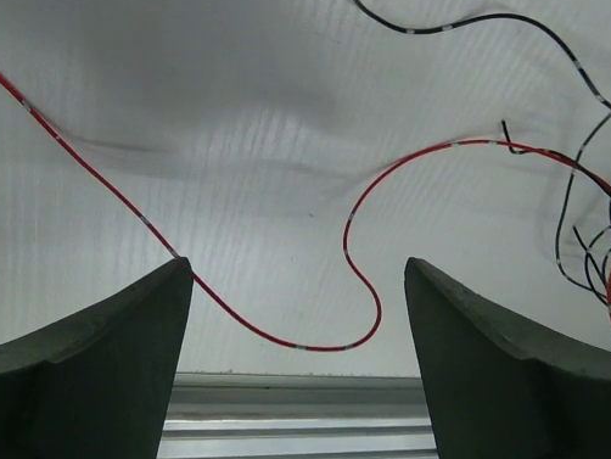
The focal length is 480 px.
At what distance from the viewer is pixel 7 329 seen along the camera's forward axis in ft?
0.635

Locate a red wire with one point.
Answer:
(93, 169)

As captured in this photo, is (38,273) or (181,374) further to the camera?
(181,374)

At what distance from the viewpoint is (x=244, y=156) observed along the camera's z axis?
165mm

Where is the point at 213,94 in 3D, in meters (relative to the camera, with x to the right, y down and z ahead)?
(-0.030, -0.043, 0.149)

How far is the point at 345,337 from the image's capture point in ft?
0.785

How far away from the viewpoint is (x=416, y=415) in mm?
307

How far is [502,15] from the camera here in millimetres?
150

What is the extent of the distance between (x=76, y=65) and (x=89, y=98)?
1.0 cm

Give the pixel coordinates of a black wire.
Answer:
(444, 28)

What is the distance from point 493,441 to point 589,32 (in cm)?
14.4

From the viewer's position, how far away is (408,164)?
18.0cm

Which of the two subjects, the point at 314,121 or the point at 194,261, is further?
the point at 194,261

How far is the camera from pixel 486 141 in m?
0.180

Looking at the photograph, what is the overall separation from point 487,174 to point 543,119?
0.028 meters

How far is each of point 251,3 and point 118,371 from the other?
0.343 feet

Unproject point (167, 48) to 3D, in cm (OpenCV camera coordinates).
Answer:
(-4.2, -5.4, 13.8)

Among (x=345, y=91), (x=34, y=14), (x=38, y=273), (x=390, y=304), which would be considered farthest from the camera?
(x=390, y=304)

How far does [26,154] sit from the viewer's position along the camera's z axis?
14.9 centimetres
